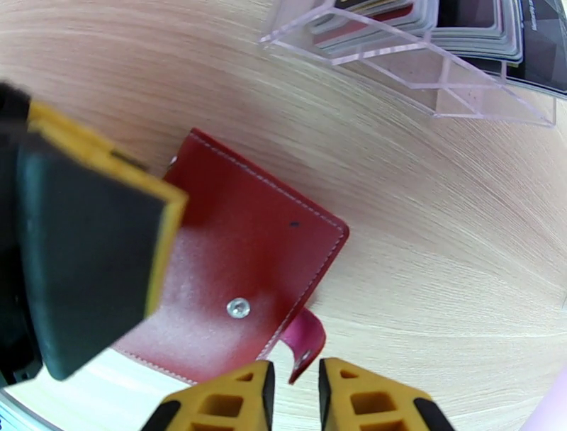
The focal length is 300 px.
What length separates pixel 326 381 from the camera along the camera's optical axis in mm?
78

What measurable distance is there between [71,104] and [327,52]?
0.399 feet

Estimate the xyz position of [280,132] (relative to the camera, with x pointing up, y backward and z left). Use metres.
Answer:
(0.038, -0.122, 0.006)

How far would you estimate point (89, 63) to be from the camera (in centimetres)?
9.7

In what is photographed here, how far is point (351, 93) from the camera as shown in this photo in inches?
4.89

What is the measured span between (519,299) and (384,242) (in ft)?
0.50

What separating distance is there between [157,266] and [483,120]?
0.18m

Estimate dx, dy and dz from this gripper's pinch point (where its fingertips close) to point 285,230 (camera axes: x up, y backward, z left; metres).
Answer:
(0.046, -0.025, 0.005)

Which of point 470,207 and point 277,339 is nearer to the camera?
point 277,339

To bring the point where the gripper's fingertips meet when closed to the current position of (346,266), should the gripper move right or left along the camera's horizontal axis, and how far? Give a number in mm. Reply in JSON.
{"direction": "right", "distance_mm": 23}

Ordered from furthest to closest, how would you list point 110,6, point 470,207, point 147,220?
point 470,207, point 110,6, point 147,220

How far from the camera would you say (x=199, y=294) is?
4.43 inches

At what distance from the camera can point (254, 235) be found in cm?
11.2

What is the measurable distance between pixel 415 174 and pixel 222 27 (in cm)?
11.5

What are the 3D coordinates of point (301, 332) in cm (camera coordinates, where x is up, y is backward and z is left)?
(-4.7, -12.2, -0.3)

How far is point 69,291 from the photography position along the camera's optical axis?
0.151 feet

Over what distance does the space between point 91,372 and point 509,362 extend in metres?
0.34

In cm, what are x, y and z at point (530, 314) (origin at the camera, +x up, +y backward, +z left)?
(-8.3, -19.2, -21.7)

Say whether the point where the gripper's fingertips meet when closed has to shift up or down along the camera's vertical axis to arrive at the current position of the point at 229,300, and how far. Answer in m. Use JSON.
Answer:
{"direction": "up", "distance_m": 0.018}

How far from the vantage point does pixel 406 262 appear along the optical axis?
5.81 inches

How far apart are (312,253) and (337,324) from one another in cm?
5.1

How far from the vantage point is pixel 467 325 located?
0.17m

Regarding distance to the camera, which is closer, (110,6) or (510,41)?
(510,41)

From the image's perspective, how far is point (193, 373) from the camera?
0.391ft

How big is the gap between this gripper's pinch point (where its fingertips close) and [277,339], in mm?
35

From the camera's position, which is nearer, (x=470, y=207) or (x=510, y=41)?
(x=510, y=41)

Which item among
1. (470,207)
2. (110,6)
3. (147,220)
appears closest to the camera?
(147,220)
